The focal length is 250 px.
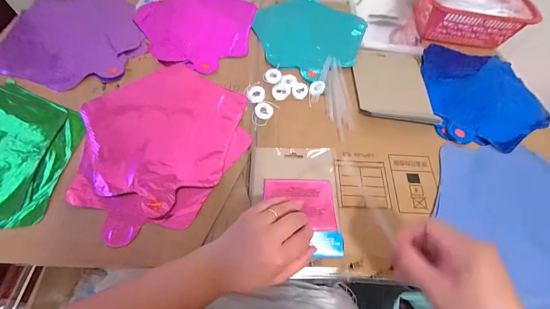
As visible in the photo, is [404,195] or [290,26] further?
[290,26]

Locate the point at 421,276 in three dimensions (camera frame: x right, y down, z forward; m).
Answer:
(0.127, 0.106, 0.219)

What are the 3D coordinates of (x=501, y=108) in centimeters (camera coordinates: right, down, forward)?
(41.4, -8.3, 46.0)

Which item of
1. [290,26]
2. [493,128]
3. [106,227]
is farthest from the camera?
[290,26]

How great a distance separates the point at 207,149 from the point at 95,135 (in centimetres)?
16.7

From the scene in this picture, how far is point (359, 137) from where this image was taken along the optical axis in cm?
39.6

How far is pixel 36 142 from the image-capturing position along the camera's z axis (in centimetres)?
36.2

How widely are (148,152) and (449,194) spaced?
1.435 feet

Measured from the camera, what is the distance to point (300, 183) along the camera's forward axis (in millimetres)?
348

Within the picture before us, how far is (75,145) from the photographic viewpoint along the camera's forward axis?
364 millimetres

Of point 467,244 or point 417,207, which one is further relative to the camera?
point 417,207

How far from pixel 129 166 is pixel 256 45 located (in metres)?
0.318

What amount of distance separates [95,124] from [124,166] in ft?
0.307

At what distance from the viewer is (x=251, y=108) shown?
1.349 ft

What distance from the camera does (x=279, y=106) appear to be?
16.35 inches

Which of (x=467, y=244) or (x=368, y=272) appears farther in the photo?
(x=368, y=272)

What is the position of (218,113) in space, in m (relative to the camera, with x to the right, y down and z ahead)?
(-0.089, -0.066, 0.400)

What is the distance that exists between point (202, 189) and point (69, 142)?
0.696ft

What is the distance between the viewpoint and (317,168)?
36.7 cm

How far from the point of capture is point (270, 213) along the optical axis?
0.283 meters

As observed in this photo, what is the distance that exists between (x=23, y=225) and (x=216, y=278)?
0.257 metres

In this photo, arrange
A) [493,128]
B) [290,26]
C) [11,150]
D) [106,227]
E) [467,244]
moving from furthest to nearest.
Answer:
[290,26], [493,128], [11,150], [106,227], [467,244]

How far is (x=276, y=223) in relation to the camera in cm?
27.2
